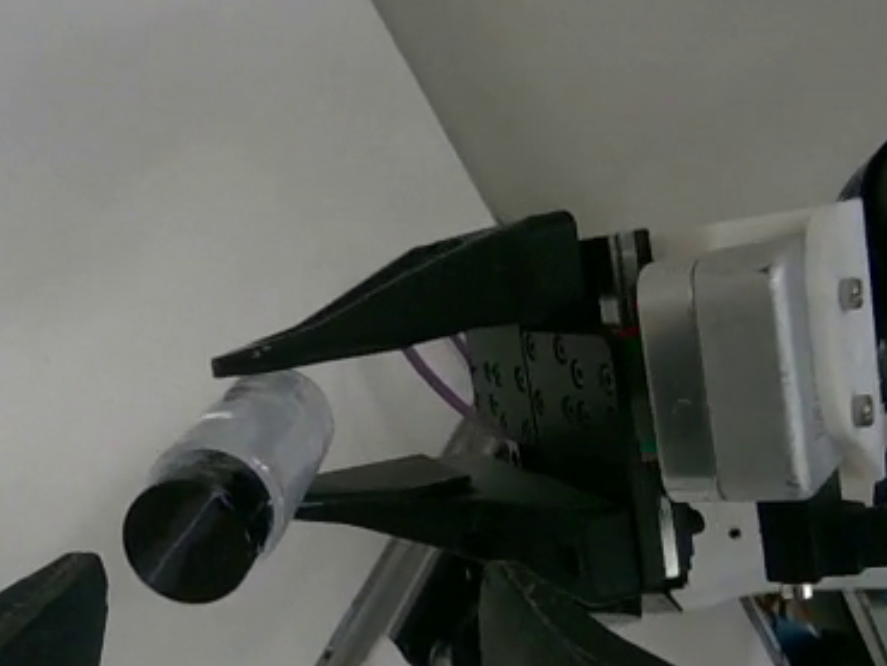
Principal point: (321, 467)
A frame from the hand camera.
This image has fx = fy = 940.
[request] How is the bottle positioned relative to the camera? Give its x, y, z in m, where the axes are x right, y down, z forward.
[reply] (-0.021, 0.004, 0.207)
